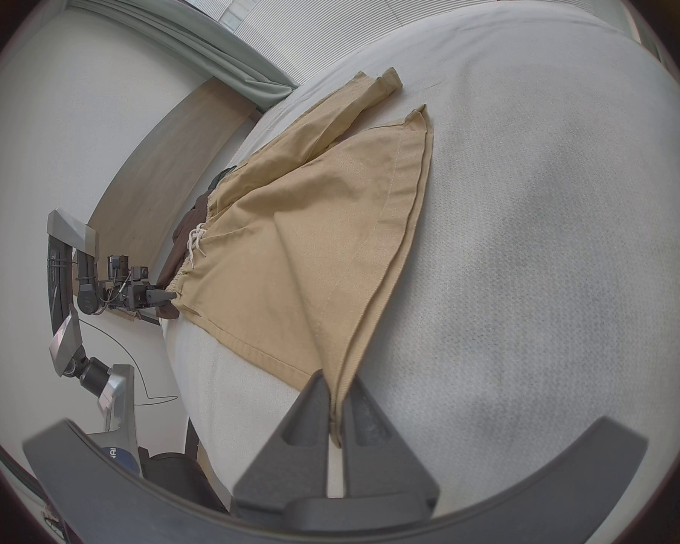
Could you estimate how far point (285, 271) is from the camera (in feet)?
0.491

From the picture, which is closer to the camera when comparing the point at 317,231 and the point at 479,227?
the point at 479,227

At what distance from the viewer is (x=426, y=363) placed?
2.98 inches

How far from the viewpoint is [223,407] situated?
148mm

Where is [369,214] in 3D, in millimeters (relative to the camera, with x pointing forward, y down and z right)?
(117, -35, 19)

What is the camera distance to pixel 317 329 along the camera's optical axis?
9.6 cm

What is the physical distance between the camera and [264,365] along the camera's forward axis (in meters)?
0.132

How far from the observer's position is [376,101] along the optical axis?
17.6 centimetres

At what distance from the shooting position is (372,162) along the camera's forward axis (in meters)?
0.134

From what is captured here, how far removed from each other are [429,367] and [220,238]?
0.289m

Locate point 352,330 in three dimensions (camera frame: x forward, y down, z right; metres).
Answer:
(0.083, 0.025, 0.005)

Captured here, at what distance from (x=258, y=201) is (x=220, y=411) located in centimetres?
22.9

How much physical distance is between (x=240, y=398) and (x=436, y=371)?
0.157 m

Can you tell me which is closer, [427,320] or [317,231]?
[427,320]

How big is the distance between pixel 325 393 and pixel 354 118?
0.248 metres

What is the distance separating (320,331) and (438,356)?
55 mm

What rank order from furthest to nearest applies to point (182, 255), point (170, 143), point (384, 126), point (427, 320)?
point (170, 143)
point (182, 255)
point (384, 126)
point (427, 320)

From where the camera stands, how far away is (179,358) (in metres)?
0.281

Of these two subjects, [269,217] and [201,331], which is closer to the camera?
[269,217]

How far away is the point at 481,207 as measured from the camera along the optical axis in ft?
0.275

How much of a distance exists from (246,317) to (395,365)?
137 mm

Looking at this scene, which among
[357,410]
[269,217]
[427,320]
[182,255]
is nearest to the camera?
[357,410]

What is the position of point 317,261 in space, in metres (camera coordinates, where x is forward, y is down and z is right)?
(0.122, -0.006, -0.014)
